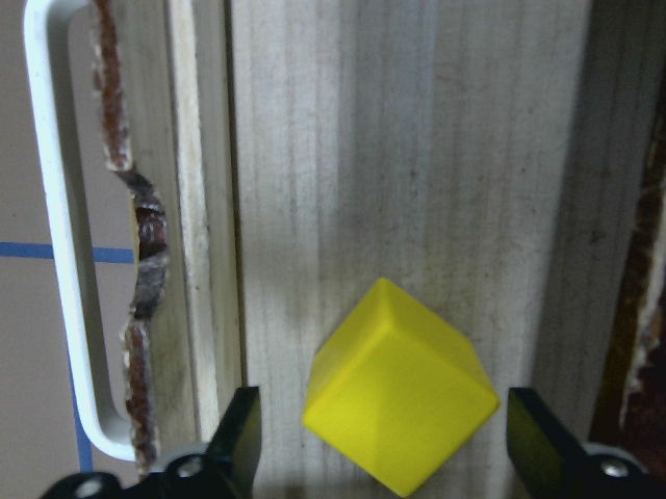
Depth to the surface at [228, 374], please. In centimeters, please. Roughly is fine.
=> 19
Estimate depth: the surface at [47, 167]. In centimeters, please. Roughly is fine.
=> 15
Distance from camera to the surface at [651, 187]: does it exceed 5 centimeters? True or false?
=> true
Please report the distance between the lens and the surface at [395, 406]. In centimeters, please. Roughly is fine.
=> 16
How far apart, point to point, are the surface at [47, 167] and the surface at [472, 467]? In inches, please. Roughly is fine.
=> 8
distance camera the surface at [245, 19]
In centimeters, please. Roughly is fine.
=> 17
